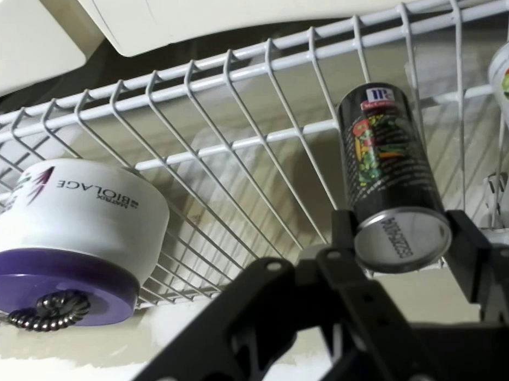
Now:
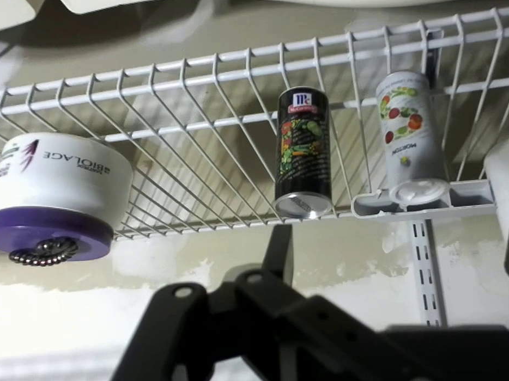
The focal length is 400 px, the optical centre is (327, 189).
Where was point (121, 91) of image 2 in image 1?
[151, 96]
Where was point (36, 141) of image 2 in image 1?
[51, 169]
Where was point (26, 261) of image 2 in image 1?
[25, 325]
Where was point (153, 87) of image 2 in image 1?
[191, 86]
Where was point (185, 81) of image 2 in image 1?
[230, 75]
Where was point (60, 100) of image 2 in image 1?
[79, 113]
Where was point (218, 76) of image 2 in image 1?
[272, 64]
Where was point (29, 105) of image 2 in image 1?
[45, 123]
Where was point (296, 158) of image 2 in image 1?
[387, 160]
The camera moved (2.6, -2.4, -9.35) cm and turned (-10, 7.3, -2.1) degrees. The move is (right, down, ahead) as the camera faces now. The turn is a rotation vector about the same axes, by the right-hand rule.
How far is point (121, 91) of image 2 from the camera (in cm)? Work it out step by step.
Same point in image 1: (151, 96)
Lens distortion: small
Without the rotation = (151, 96) rotated by (10, -7.3, 2.1) degrees = (78, 0)
Shift in y = 0 − 91 = -91 px
Pixels from centre = 0 − 189 = -189 px
Depth = (focal length × move down − pixels from centre × move ahead) ÷ shift = (400 × (-2.4) − (-189) × (-9.35)) ÷ (-91) = (-960 − 1767.15) ÷ (-91) = -2727.15 ÷ (-91) = 30.0 cm
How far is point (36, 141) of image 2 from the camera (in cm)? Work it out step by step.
Same point in image 1: (51, 169)
Lens distortion: small
Without the rotation = (51, 169) rotated by (10, -7.3, 2.1) degrees = (-39, 79)
Shift in x = -39 − 36 = -75 px
Pixels from centre = -39 − 327 = -366 px
Depth = (focal length × move right − pixels from centre × move ahead) ÷ shift = (400 × 2.6 − (-366) × (-9.35)) ÷ (-75) = (1040 − 3422.1) ÷ (-75) = -2382.1 ÷ (-75) = 31.8 cm
